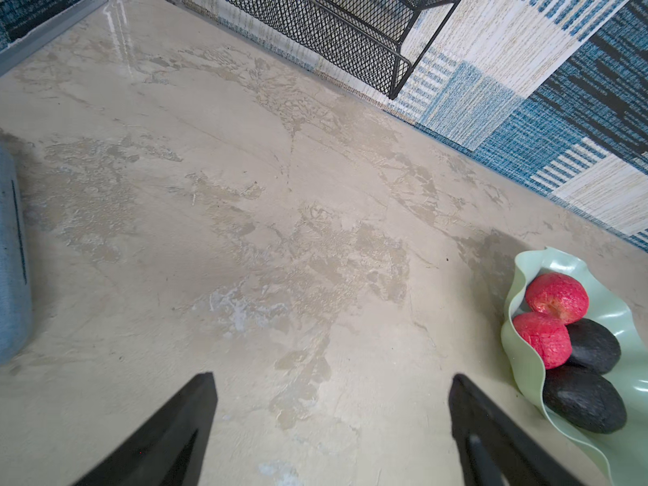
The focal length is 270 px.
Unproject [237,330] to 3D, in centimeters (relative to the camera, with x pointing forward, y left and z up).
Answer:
(22.8, 7.1, -6.7)

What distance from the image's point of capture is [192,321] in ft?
0.721

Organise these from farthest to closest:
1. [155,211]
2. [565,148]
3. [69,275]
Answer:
[565,148], [155,211], [69,275]

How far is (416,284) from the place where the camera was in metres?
0.317

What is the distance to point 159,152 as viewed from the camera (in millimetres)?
271

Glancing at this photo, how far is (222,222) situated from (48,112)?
17.7 cm

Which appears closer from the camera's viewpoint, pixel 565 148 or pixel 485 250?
pixel 485 250

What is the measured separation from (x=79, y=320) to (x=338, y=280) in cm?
20.4

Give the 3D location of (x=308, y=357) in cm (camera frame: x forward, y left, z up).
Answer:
(23.9, 1.3, -9.2)

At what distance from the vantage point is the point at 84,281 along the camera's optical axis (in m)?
0.205

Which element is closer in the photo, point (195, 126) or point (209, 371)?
point (209, 371)

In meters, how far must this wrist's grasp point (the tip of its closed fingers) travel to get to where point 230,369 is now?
0.147

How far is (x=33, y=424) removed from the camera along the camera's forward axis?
0.168 meters

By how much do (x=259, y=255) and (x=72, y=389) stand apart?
14.9cm

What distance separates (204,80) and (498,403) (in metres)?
0.483

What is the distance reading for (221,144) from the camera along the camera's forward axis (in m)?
0.302

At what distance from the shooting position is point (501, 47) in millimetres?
385

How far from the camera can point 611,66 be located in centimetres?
38.0

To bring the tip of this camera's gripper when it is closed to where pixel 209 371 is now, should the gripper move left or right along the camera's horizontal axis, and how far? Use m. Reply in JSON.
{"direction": "left", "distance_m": 0.087}

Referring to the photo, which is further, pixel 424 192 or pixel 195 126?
pixel 424 192

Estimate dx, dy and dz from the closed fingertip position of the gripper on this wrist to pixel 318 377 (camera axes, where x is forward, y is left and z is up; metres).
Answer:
(0.140, 0.007, -0.059)

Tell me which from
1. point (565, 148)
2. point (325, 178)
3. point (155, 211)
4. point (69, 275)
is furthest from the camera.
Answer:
point (565, 148)

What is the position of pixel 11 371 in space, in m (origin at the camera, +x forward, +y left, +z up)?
(0.173, 0.190, -0.073)

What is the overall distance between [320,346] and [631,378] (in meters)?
0.388

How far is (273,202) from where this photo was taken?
11.59 inches

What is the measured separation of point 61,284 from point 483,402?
26.3 centimetres

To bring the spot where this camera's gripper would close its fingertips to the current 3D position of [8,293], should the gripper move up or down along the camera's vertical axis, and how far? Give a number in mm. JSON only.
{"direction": "up", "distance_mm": 21}
